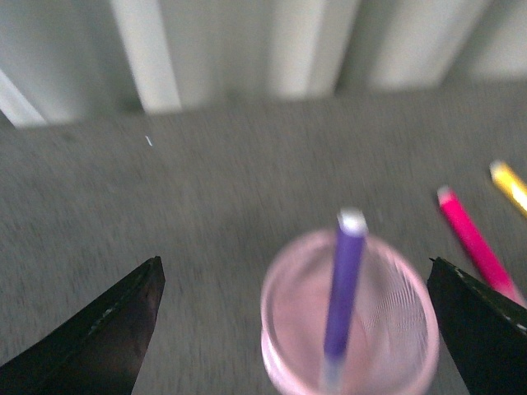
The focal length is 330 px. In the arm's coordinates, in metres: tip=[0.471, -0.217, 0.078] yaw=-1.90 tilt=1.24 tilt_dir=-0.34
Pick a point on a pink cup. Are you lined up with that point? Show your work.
Pink cup: at (405, 353)
Where the gripper would land if lowered vertically: (271, 351)
Error right in the image ≈ 0.067 m
Error up in the image ≈ 0.000 m
Image right, in the arm's axes = (cos(yaw), sin(yaw)) = (cos(-1.90), sin(-1.90)) = (-0.323, -0.946)
Image up, in the arm's axes = (-sin(yaw), cos(yaw)) = (0.946, -0.323)
Move = error right × image right + error up × image up = 0.067 × (-0.323, -0.946) + 0.000 × (0.946, -0.323) = (-0.022, -0.063) m
Target = tip + move = (0.471, -0.217) + (-0.022, -0.063) = (0.449, -0.280) m
Length of the move = √((-0.022)² + (-0.063)²) = 0.067 m
Lined up (within 0.02 m)? 0.067 ≥ 0.02, so no
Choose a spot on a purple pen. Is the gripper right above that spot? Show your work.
Purple pen: at (352, 230)
Where the gripper would land if lowered vertically: (271, 351)
Error right in the image ≈ 0.035 m
Error up in the image ≈ 0.040 m
Image right, in the arm's axes = (cos(yaw), sin(yaw)) = (cos(-1.90), sin(-1.90)) = (-0.323, -0.946)
Image up, in the arm's axes = (-sin(yaw), cos(yaw)) = (0.946, -0.323)
Move = error right × image right + error up × image up = 0.035 × (-0.323, -0.946) + 0.040 × (0.946, -0.323) = (0.027, -0.046) m
Target = tip + move = (0.471, -0.217) + (0.027, -0.046) = (0.498, -0.263) m
Length of the move = √(0.027² + (-0.046)²) = 0.053 m
Lined up (within 0.02 m)? 0.053 ≥ 0.02, so no
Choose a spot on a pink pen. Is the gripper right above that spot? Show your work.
Pink pen: at (486, 261)
Where the gripper would land if lowered vertically: (271, 351)
Error right in the image ≈ 0.207 m
Error up in the image ≈ 0.107 m
Image right, in the arm's axes = (cos(yaw), sin(yaw)) = (cos(-1.90), sin(-1.90)) = (-0.323, -0.946)
Image up, in the arm's axes = (-sin(yaw), cos(yaw)) = (0.946, -0.323)
Move = error right × image right + error up × image up = 0.207 × (-0.323, -0.946) + 0.107 × (0.946, -0.323) = (0.034, -0.230) m
Target = tip + move = (0.471, -0.217) + (0.034, -0.230) = (0.505, -0.447) m
Length of the move = √(0.034² + (-0.230)²) = 0.232 m
Lined up (within 0.02 m)? 0.232 ≥ 0.02, so no
